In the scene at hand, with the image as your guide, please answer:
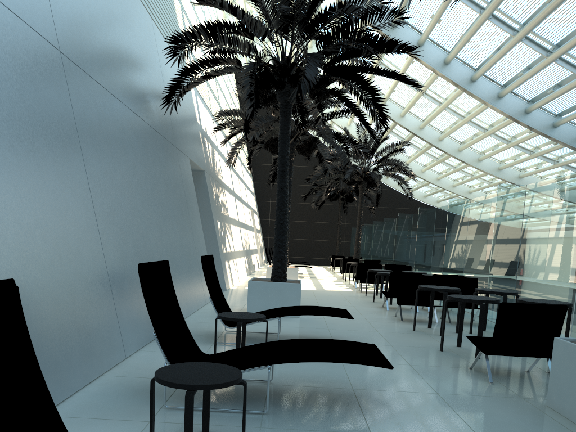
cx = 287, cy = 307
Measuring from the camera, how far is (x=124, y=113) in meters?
6.91

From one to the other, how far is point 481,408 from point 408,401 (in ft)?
2.09

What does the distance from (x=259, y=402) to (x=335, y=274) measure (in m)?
20.2

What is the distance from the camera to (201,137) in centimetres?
1358

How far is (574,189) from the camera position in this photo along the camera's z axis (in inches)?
289

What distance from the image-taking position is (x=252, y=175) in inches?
1319

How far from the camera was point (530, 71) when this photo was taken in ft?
41.9

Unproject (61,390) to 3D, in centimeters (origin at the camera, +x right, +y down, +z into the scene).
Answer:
(-184, 67, 398)

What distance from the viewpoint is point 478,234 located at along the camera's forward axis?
36.2 ft

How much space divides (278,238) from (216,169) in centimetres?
723

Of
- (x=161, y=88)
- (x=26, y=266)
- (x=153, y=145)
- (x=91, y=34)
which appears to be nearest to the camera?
(x=26, y=266)

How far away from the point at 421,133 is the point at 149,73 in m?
14.9

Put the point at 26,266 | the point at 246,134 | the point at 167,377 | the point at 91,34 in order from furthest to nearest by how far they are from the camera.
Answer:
the point at 246,134
the point at 91,34
the point at 26,266
the point at 167,377

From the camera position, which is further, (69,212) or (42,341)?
(69,212)

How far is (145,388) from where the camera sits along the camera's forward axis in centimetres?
444

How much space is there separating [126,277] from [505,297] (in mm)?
5842

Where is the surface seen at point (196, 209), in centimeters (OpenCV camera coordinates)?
(-207, -222, 1113)

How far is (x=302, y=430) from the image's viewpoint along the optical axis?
3.62m

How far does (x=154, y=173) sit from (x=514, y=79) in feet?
38.2

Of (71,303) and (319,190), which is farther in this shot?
(319,190)

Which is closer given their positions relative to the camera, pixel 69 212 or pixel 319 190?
pixel 69 212

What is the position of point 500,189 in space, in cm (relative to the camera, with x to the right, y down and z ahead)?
(385, -213, 887)

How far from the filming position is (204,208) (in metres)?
13.3
